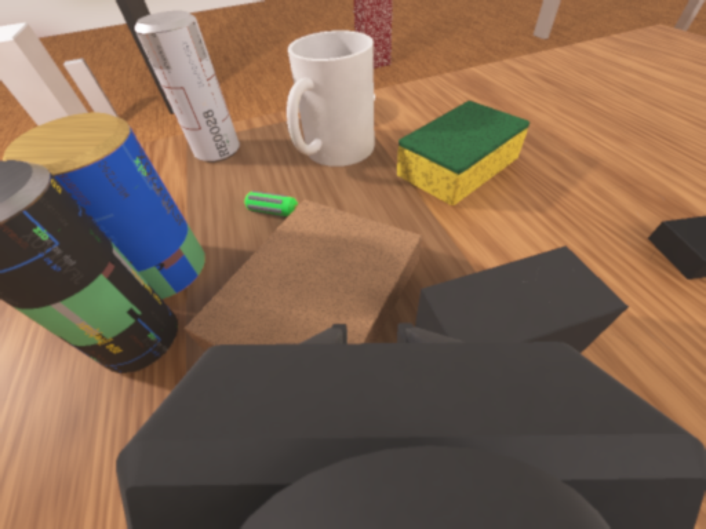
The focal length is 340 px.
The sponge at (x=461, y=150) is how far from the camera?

It's 300 mm away.

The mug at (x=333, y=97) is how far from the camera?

It's 312 mm away.

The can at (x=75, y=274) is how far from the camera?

It's 162 mm away.

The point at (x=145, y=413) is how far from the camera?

It's 209 mm away.

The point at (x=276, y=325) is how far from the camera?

It's 208 mm away.

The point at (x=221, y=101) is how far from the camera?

It's 354 mm away.

